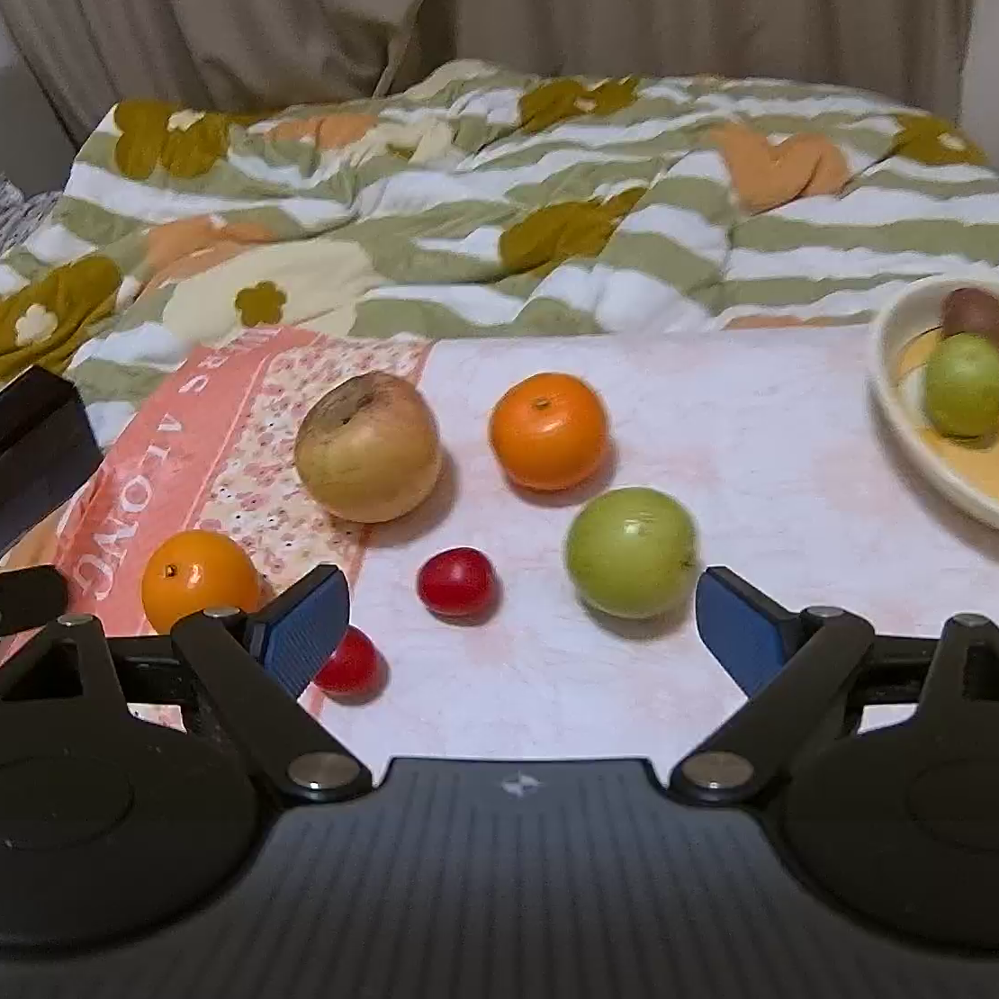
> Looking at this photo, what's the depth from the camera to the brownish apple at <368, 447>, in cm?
Depth: 29.1 cm.
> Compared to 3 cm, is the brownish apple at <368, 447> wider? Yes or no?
Yes.
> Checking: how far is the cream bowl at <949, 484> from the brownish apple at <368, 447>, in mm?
264 mm or so.
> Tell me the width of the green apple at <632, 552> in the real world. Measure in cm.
About 5.4 cm, judging by the image.
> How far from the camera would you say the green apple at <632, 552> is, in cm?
I'd estimate 25.0 cm.
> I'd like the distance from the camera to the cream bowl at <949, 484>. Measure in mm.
Roughly 259 mm.
